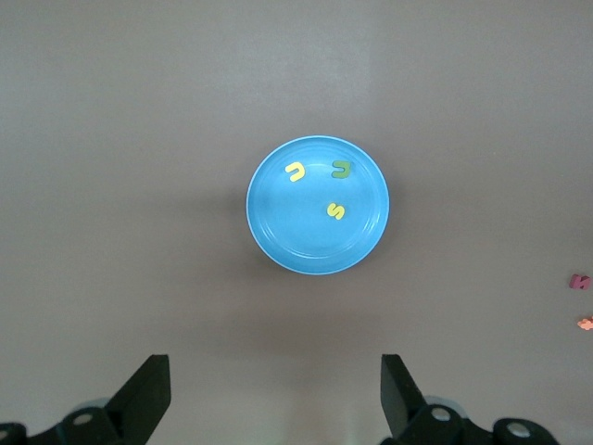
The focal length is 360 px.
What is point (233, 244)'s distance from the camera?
1.758 feet

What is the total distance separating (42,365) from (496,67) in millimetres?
824

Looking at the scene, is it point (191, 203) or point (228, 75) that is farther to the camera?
point (191, 203)

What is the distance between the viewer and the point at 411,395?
4.57 inches

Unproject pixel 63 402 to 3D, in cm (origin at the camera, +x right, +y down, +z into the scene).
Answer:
(-40.2, 30.0, 60.7)

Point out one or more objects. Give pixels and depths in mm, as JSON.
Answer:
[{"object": "blue plate", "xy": [309, 247], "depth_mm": 531}]

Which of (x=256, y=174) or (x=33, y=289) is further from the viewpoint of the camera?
(x=33, y=289)

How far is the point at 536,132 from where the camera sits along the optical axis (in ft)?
1.63

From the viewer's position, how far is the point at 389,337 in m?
0.58

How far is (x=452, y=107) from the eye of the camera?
486 mm

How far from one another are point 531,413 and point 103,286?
0.75m

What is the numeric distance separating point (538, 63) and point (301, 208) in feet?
1.21

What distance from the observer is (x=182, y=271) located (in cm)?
54.6

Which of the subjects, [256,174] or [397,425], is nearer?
[397,425]

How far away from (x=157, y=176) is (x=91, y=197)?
10.3 centimetres

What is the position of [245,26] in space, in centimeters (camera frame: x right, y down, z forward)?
(-7.0, -25.6, 45.6)

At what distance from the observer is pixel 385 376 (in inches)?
5.54

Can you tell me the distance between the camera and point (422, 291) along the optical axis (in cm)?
56.0
